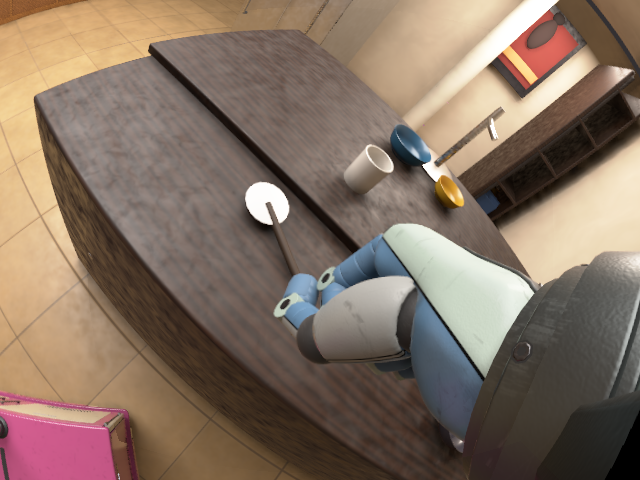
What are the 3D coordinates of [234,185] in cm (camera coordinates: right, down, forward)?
(-16.7, -10.6, 55.7)

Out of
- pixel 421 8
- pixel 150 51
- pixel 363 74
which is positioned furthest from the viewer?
pixel 363 74

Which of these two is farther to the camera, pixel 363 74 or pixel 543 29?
pixel 363 74

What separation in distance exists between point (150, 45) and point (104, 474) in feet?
3.30

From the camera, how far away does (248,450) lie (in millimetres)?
1020

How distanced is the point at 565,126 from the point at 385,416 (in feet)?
7.80

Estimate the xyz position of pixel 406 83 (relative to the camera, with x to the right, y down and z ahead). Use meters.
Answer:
(0.983, -1.779, 2.963)

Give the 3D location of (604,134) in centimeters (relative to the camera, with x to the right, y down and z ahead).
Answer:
(225.5, -83.6, 147.7)

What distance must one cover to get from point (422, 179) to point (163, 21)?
9.369 ft

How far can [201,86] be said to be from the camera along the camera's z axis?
59.5 centimetres

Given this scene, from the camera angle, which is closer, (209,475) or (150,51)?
(150,51)

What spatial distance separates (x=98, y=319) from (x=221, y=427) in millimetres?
676

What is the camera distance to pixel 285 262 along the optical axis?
539 millimetres

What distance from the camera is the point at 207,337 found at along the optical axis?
1.348ft

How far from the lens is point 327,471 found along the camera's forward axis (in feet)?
2.40

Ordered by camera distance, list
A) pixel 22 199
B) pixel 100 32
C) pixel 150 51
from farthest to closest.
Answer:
pixel 100 32 → pixel 22 199 → pixel 150 51

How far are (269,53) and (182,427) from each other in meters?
1.41

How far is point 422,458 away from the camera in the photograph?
477 mm

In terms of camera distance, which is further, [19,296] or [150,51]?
[19,296]

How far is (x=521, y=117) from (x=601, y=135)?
3.578 ft

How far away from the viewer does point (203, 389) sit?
0.84m

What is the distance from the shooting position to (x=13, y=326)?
2.307ft

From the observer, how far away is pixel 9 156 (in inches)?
35.73
